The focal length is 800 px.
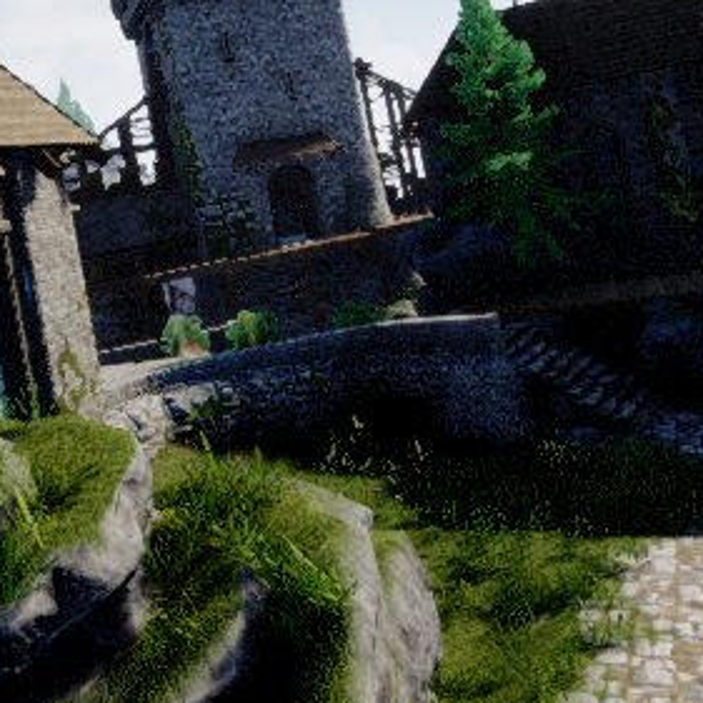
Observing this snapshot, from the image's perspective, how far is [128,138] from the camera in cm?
4059

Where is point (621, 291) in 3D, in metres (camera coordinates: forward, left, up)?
(22.11, -7.06, 1.78)

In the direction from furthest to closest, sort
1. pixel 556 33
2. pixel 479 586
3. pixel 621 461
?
pixel 556 33
pixel 621 461
pixel 479 586

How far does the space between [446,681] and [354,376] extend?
10.00 meters

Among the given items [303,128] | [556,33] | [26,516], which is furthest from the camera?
[303,128]

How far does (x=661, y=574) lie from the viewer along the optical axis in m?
12.4

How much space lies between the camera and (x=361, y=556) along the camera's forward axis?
9.10 meters

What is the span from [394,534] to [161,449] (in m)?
8.38

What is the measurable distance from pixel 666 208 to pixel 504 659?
17.9 metres

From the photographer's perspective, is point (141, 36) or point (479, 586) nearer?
point (479, 586)

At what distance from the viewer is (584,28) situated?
2513 centimetres

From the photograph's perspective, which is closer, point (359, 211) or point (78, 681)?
point (78, 681)

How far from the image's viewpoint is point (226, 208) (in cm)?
3980

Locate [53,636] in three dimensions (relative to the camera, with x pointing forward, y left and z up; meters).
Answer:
(7.46, 2.63, -2.40)

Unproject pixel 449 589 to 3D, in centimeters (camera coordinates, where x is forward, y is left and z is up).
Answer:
(1319, -137, -336)

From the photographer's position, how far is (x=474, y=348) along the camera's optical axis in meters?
19.1

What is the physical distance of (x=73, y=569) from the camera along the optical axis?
7.62m

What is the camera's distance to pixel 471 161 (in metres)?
24.2

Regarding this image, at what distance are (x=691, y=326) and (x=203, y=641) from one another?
14.7 metres

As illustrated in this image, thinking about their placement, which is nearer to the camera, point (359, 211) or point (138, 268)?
point (138, 268)

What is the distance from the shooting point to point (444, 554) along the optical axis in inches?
561

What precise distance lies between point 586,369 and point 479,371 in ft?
9.19

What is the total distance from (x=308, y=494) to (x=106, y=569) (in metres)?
3.05
